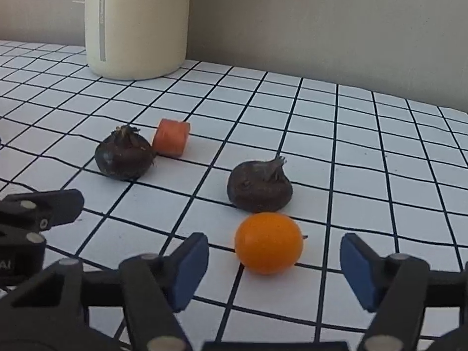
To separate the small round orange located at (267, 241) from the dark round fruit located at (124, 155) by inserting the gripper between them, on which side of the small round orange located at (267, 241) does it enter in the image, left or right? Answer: left
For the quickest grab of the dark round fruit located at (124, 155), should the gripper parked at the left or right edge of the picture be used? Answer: left
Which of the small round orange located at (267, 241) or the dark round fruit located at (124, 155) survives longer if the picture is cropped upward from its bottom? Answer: the dark round fruit
